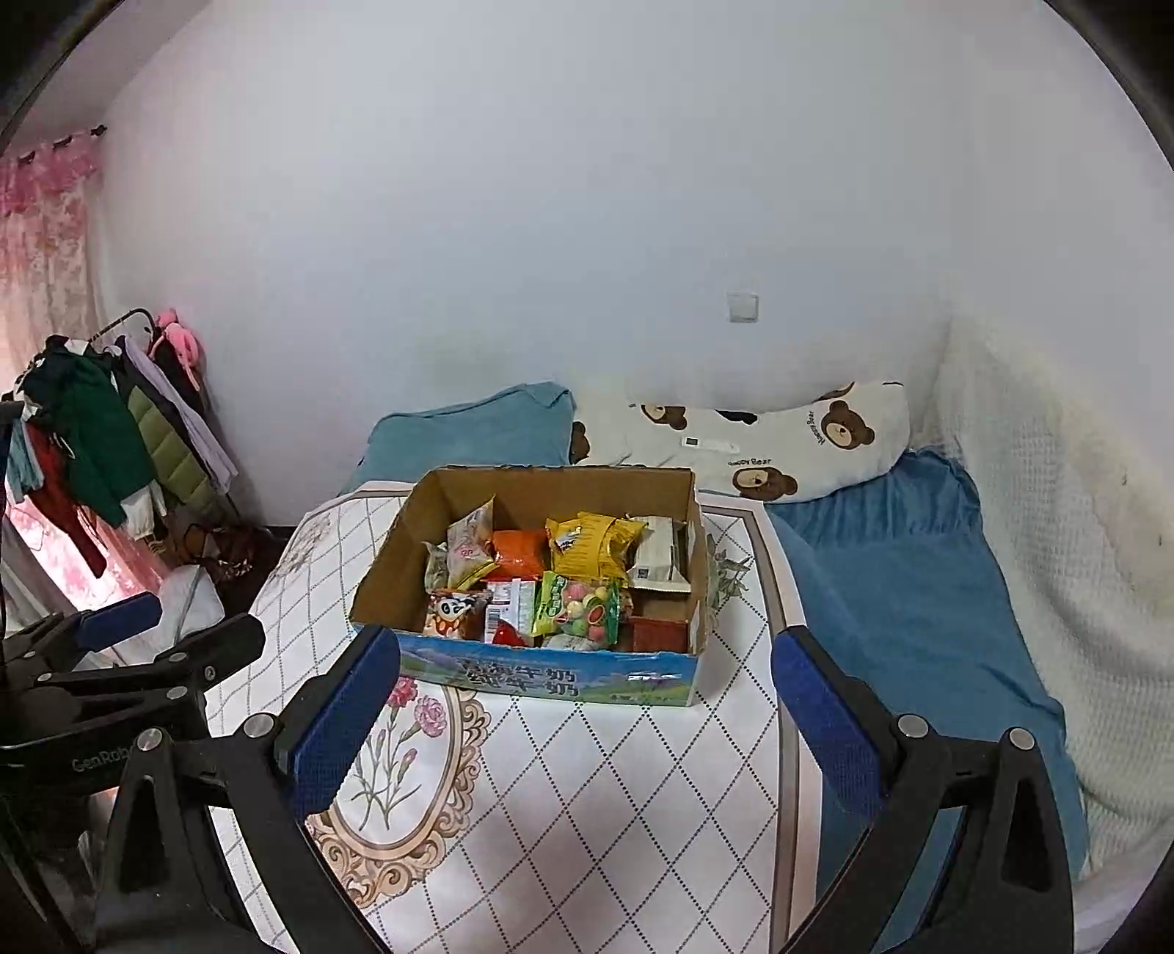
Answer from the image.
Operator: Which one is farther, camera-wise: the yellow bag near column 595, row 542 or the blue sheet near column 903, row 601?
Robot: the blue sheet
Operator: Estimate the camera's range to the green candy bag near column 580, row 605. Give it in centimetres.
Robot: 45.1 cm
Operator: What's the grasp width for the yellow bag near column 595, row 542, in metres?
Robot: 0.076 m
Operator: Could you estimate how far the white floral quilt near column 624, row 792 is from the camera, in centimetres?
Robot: 35.3 cm
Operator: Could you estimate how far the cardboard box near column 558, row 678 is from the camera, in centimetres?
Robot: 39.1 cm
